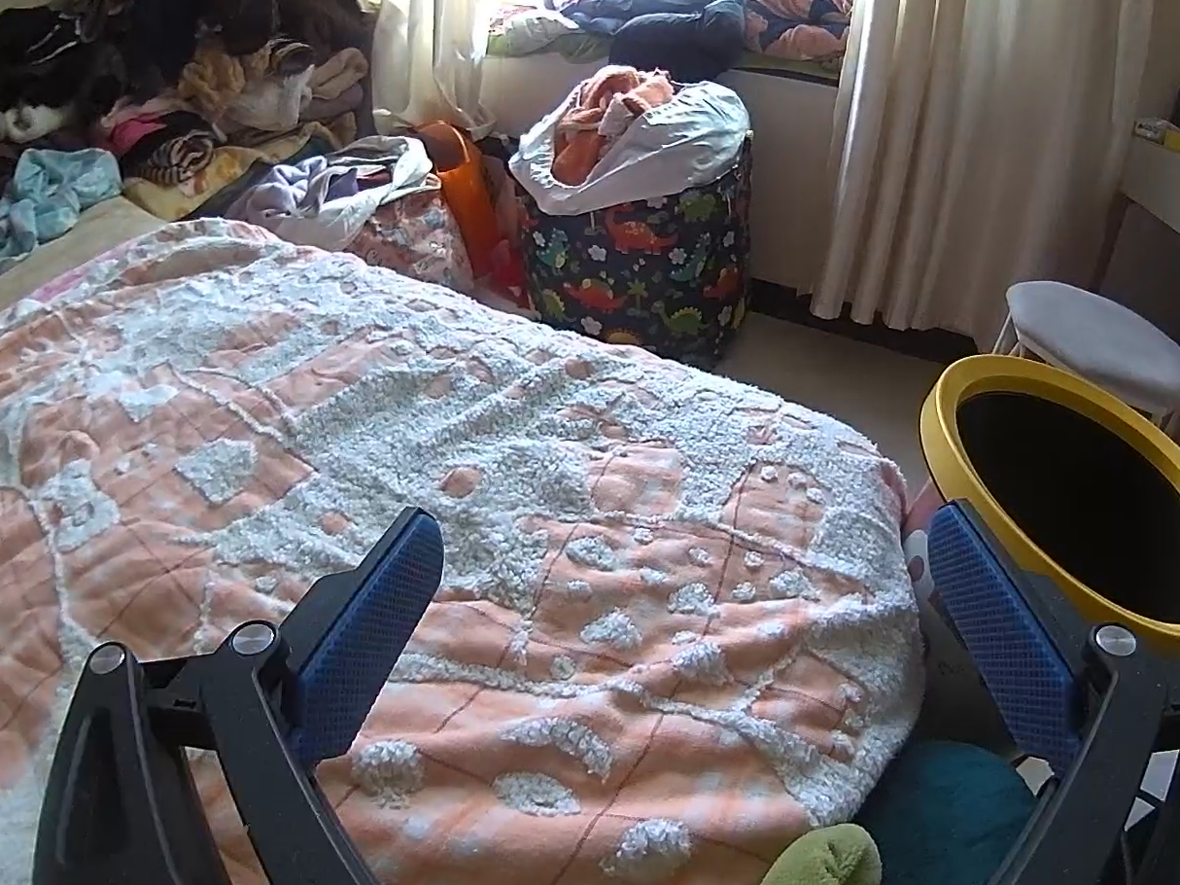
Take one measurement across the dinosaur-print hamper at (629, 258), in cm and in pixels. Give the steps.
True span ≈ 49.6 cm
Edges: (525, 266), (748, 249)
Apparent span = √((748 − 525)² + (266 − 249)²) = 224 px
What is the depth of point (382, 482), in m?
0.28
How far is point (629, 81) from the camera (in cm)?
112.8
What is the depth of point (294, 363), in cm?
34.8
